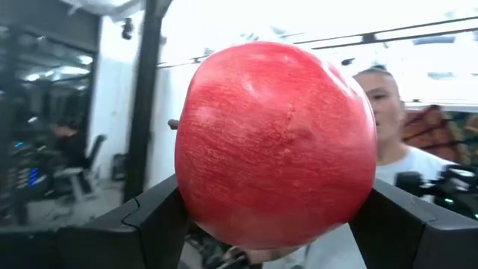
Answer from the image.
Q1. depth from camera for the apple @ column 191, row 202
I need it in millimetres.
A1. about 81 mm

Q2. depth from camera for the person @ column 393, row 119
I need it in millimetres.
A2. about 589 mm

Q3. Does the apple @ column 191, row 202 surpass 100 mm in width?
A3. no

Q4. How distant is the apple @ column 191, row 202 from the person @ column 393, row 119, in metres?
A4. about 0.643 m

